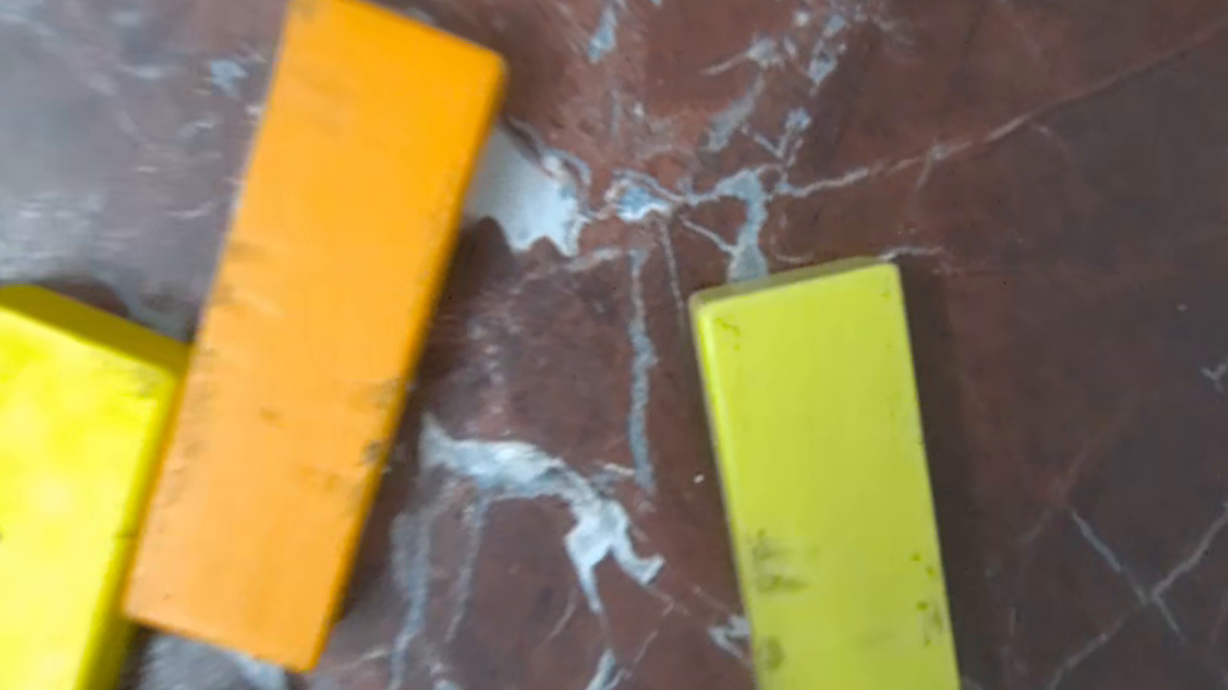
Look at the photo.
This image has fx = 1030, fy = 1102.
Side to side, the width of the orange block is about 2.9 cm.
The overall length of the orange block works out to 8.7 cm.
